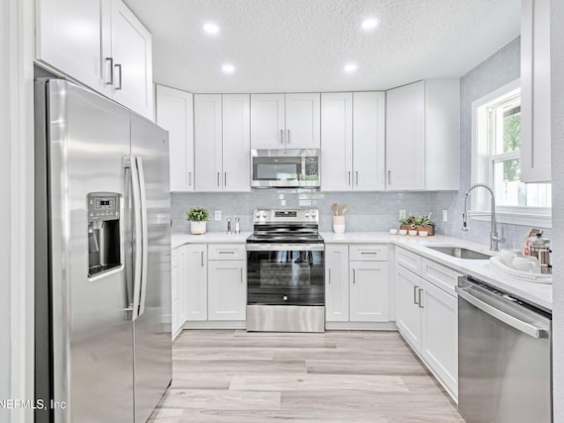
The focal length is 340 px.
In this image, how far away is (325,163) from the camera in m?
3.64

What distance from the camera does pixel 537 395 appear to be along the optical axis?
131cm

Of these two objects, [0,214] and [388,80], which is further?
[388,80]

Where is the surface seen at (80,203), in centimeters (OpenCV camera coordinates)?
(-75, -3, 126)

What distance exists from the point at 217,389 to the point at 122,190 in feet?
4.97

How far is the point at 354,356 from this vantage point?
109 inches

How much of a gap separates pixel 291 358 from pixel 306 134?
2202 mm

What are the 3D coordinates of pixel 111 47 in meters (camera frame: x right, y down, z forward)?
(-0.89, -0.86, 1.75)

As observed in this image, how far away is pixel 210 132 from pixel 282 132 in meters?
0.77

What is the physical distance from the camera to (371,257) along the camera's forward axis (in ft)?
10.8

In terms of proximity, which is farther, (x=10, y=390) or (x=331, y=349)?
(x=331, y=349)

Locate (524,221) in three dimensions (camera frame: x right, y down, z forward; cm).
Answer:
(163, 7, 232)

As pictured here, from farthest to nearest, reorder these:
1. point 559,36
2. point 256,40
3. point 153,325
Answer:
point 256,40 > point 153,325 > point 559,36

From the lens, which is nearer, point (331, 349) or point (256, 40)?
point (256, 40)

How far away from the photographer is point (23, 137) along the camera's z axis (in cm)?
113

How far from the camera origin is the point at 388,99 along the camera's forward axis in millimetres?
3575

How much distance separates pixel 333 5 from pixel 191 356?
2.72 m

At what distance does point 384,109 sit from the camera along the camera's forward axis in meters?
3.61

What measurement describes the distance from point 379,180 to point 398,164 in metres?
0.26

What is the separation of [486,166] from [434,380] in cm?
179

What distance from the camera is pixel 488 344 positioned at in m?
1.64

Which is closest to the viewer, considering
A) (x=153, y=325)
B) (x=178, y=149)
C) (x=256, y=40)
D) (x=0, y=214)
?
(x=0, y=214)

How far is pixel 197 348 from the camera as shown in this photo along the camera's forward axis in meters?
2.92
